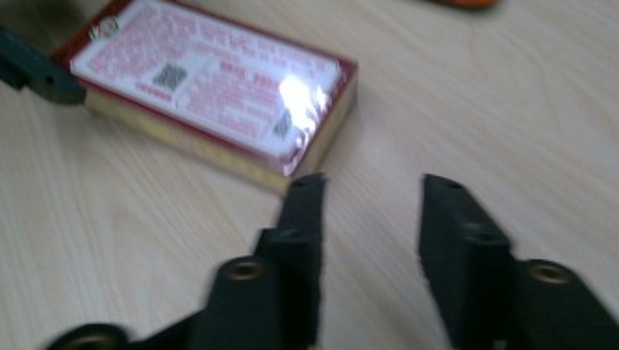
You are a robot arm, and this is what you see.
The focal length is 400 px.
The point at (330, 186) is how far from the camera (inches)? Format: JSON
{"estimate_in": 6.5}
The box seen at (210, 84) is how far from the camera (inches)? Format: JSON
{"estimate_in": 6.6}
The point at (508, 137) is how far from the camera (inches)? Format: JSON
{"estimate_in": 6.4}
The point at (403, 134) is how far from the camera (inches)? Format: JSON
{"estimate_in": 6.7}
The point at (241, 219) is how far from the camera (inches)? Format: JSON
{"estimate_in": 6.4}
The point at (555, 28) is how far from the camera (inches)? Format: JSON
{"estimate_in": 7.4}
